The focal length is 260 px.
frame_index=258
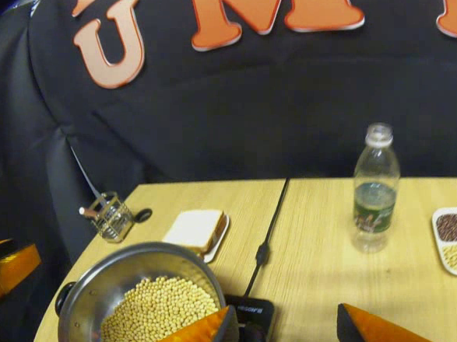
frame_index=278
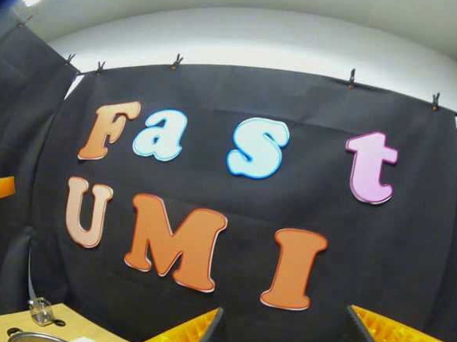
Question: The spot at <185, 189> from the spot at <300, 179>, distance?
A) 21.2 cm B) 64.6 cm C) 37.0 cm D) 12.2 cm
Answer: C

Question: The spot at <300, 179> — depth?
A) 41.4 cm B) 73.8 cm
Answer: B

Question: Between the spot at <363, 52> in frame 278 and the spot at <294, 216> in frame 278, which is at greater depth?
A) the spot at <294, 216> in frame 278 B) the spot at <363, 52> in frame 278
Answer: B

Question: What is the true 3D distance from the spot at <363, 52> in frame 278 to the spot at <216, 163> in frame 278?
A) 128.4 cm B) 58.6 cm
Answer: A

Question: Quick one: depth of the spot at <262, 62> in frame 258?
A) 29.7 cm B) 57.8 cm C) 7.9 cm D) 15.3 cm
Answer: B

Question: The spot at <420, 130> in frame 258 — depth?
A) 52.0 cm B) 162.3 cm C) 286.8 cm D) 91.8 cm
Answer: A

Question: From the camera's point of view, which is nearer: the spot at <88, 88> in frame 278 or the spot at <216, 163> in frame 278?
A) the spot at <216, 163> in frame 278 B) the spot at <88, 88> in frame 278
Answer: A

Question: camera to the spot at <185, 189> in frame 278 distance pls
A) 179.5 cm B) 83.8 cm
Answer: B

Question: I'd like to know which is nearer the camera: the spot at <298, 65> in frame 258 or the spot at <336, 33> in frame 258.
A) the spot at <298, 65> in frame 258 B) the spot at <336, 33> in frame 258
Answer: B

